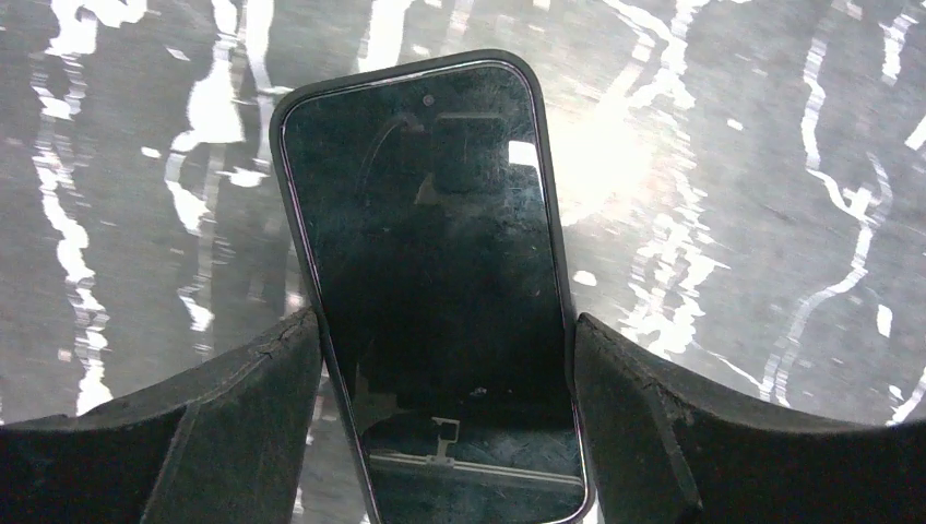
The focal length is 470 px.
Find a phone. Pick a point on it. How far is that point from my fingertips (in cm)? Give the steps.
Where the fingertips would meet: at (446, 322), depth ≈ 14.9 cm
Phone: at (410, 142), depth ≈ 12.6 cm
Ahead = object depth - fingertip depth = 12.6 - 14.9 = -2.3 cm
Right of the fingertips ≈ -0.9 cm
Down from the fingertips ≈ -5.1 cm
Straight-line distance = √(ahead² + right² + down²) = √((-2.3)² + (-0.9)² + (-5.1)²) = 5.7 cm
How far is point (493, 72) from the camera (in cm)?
12.2
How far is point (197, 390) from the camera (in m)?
0.09
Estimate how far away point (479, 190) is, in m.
0.13
